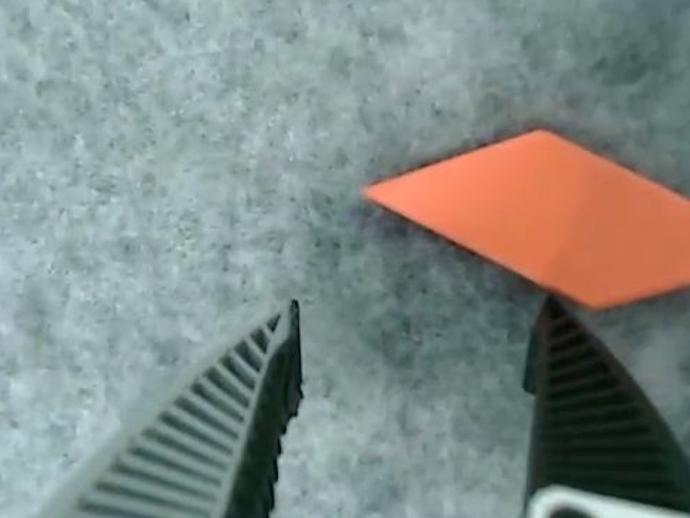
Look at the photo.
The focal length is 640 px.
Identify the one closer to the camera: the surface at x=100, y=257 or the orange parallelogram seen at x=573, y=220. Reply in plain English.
The orange parallelogram seen at x=573, y=220 is in front.
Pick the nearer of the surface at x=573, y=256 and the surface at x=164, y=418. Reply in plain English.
The surface at x=164, y=418, by the look of it.
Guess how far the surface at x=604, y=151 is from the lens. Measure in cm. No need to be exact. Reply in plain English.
Roughly 12 centimeters.
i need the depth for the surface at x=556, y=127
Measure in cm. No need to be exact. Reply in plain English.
12 centimeters from the camera.
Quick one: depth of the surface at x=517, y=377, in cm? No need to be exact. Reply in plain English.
It's 13 centimeters away.
